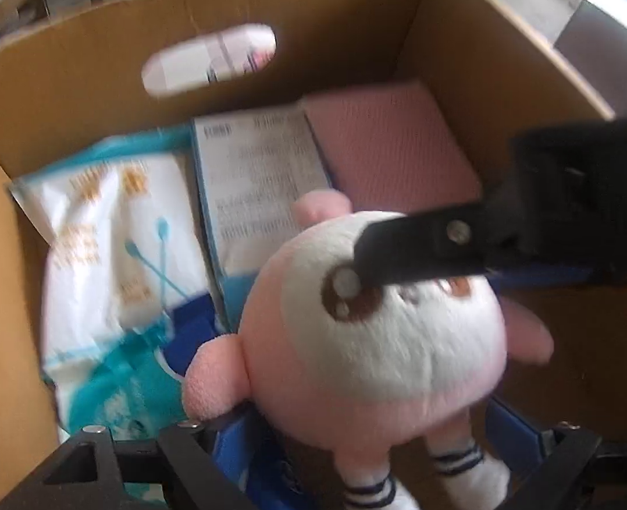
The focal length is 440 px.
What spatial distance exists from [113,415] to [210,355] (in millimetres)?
52

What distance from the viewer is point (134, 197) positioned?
0.19 meters

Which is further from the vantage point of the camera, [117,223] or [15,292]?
[117,223]

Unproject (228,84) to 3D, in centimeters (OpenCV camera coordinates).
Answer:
(-5.0, -9.6, 22.8)

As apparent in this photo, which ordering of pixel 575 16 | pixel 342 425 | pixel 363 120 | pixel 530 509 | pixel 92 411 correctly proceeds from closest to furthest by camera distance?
pixel 530 509 → pixel 342 425 → pixel 92 411 → pixel 363 120 → pixel 575 16

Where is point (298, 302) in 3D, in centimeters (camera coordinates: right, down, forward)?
(-0.4, 1.3, 12.4)

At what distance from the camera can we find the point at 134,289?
0.572ft

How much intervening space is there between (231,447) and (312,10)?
8.34 inches

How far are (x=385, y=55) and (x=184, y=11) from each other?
0.13m

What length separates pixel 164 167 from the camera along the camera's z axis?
207 millimetres

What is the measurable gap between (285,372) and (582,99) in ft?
0.60

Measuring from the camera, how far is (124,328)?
0.543ft

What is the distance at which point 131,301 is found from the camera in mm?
172

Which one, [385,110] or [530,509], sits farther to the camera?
[385,110]

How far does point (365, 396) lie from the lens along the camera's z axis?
114 millimetres

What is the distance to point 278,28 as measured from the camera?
21.2 cm

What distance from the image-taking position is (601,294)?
7.51 inches
